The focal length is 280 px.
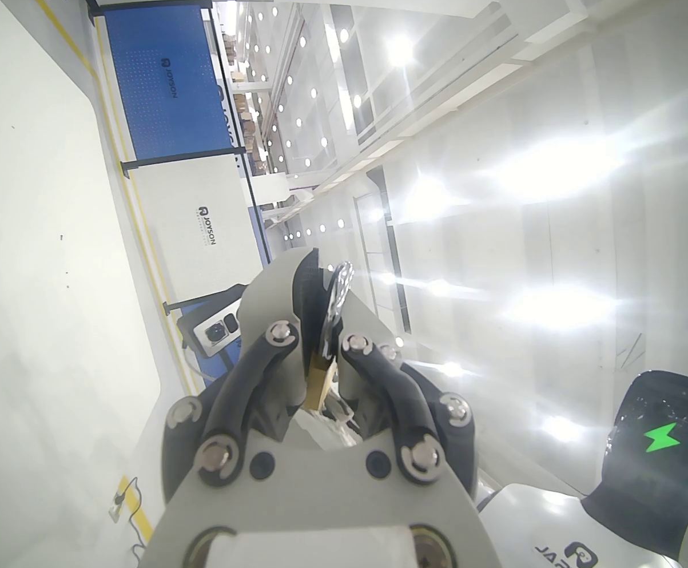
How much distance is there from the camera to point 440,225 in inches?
185.39

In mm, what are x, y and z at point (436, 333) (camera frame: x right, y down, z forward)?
(1787, 954, 5413)

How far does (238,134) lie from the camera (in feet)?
8.962

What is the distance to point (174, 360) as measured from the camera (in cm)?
287.8

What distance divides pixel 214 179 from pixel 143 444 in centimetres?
236.9

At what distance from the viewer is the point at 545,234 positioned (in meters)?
3.485

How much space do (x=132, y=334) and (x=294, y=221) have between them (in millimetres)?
7403

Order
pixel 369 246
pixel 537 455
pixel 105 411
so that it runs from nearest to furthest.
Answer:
1. pixel 105 411
2. pixel 537 455
3. pixel 369 246

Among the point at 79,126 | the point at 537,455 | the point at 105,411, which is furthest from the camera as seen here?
the point at 537,455

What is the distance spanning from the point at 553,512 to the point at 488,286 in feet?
14.359

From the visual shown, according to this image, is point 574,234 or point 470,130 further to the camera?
point 470,130

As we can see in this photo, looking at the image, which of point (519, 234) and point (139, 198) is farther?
point (519, 234)

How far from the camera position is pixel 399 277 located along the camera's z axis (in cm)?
585.8

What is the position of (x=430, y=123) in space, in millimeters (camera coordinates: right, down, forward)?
(1362, -2528, 4242)

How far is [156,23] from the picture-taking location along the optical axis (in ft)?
7.525

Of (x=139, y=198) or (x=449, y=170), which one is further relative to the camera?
(x=449, y=170)

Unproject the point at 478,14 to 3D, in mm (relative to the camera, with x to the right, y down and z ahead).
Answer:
(1689, -3347, 3136)

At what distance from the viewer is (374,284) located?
6.574 meters

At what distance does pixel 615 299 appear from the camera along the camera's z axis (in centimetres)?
306.2

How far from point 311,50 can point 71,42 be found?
15.686ft

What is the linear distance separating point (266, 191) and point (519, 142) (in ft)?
14.922

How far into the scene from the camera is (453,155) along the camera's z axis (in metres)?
4.193

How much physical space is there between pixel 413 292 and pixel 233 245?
3833 mm
